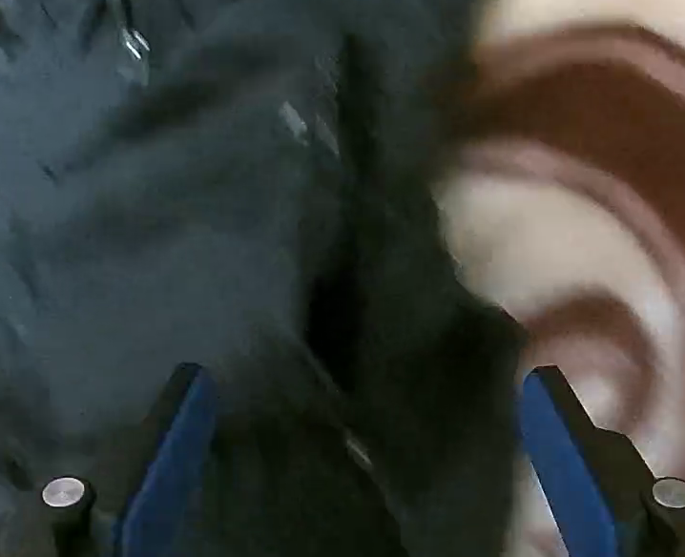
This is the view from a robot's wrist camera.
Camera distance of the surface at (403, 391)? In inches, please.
6.9 inches.
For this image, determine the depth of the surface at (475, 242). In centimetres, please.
19.5 centimetres.
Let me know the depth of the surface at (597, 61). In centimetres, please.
17.3 centimetres.
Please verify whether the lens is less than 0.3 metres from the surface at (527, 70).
Yes.
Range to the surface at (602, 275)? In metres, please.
0.174 metres.
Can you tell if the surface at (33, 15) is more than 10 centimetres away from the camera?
Yes.
